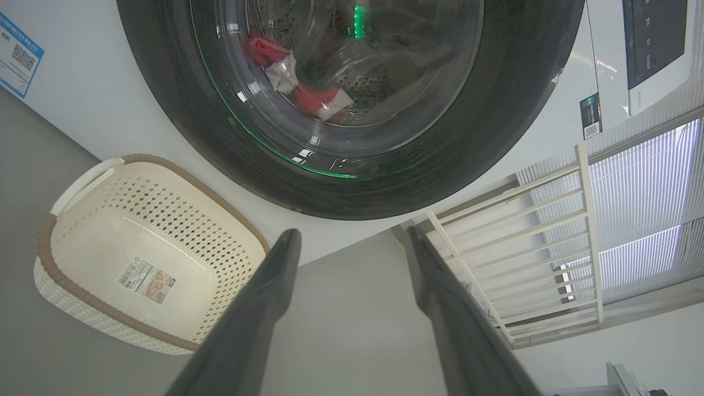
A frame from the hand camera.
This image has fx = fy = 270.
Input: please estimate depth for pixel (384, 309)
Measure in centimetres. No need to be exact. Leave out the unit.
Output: 117
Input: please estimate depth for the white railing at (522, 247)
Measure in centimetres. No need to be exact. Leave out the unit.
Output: 190
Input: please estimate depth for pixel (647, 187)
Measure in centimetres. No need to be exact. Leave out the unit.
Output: 160
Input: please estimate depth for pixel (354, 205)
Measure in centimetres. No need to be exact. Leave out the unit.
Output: 43
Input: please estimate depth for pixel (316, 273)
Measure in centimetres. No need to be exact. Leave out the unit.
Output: 89
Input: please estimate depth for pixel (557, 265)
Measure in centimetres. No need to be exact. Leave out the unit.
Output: 202
